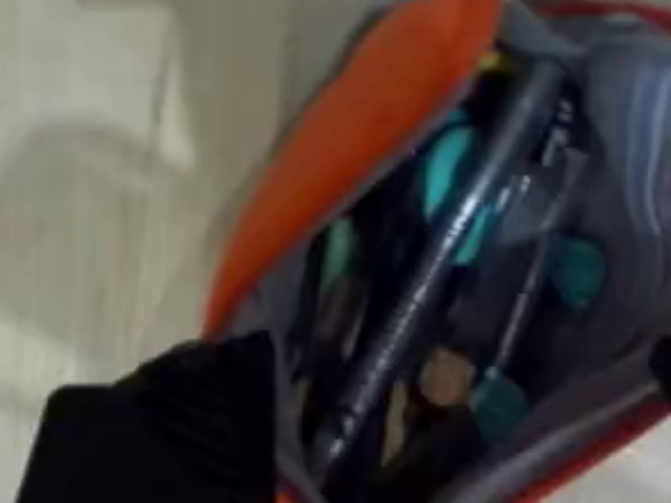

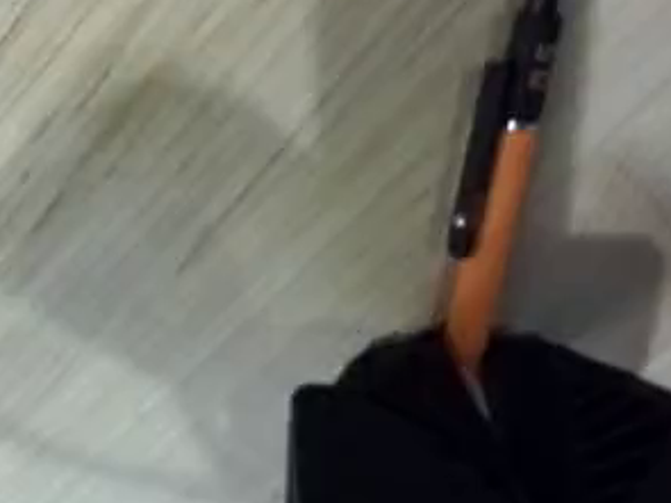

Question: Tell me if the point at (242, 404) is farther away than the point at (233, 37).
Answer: Yep

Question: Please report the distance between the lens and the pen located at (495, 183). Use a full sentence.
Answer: The pen located at (495, 183) appears at a camera distance of 20.0 cm.

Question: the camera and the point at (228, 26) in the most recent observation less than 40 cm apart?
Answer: Yep

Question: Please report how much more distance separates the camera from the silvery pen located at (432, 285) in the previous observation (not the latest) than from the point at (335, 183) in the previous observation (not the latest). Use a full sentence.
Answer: The difference in camera distance, the silvery pen located at (432, 285) in the previous observation (not the latest) minus the point at (335, 183) in the previous observation (not the latest), is 3.9 cm.

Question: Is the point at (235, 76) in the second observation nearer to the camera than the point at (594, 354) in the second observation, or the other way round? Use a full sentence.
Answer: Weighing the point at (594, 354) in the second observation against the point at (235, 76) in the second observation for camera distance, the nearer is the point at (235, 76) in the second observation.

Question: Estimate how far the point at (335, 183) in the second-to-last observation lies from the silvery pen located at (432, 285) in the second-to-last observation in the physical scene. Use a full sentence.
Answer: Between the silvery pen located at (432, 285) in the second-to-last observation and the point at (335, 183) in the second-to-last observation, the distance is 5.7 cm.

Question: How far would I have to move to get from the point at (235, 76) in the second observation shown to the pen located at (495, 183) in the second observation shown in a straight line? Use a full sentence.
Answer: Measured in 3D, the distance from the point at (235, 76) in the second observation shown to the pen located at (495, 183) in the second observation shown is 6.6 cm.

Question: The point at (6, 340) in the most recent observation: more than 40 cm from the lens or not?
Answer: Nope

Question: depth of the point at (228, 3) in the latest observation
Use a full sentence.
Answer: Seen from the camera, the point at (228, 3) in the latest observation lies at a depth of 17.6 cm.

